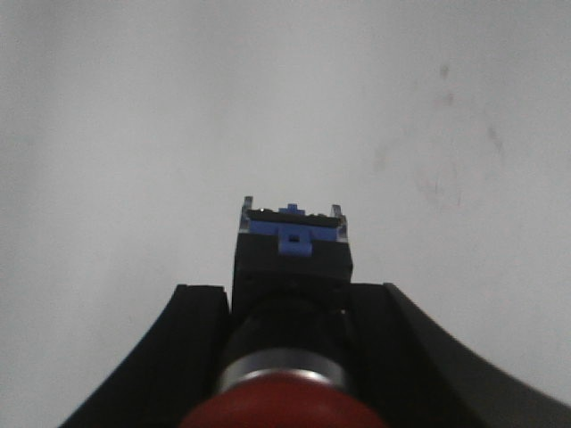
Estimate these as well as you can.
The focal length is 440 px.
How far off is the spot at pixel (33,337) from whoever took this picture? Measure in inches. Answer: roughly 12.4 in
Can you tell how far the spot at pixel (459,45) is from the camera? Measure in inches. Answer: roughly 12.5 in
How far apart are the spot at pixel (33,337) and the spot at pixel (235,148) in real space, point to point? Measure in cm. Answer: roughly 19.6 cm
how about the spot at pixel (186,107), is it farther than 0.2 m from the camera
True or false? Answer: true
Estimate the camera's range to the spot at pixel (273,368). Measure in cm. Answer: roughly 7.7 cm
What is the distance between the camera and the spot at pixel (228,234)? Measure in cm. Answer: roughly 31.3 cm
